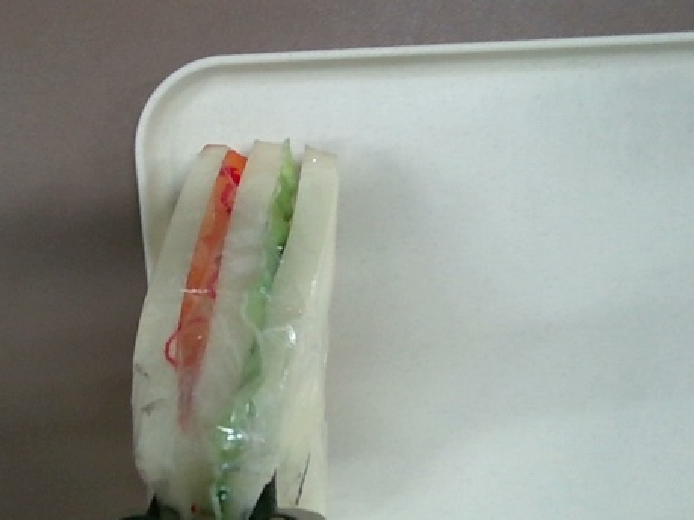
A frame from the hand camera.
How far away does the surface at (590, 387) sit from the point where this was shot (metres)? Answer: 0.251 m.
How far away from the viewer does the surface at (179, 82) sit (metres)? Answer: 0.213 m.
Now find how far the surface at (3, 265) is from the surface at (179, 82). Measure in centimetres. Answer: 10.4 cm.
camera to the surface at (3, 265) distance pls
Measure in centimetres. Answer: 22.8 cm.
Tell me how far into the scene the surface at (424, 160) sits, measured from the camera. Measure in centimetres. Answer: 22.8 cm.
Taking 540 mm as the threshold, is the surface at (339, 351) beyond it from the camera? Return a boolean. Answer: False
